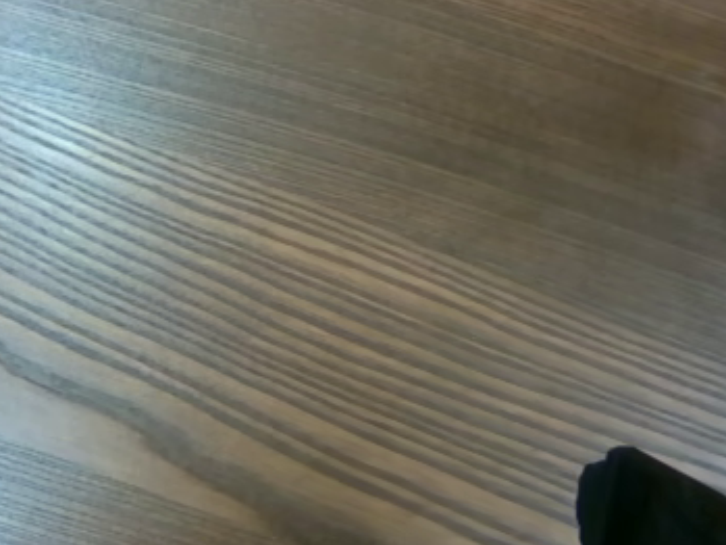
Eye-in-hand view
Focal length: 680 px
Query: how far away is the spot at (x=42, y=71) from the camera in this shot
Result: 31.1 cm
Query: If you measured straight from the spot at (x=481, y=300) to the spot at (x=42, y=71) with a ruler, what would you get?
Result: 24.0 cm
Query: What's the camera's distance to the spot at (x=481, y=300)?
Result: 33.1 cm
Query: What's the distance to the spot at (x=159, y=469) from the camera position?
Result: 30.5 cm
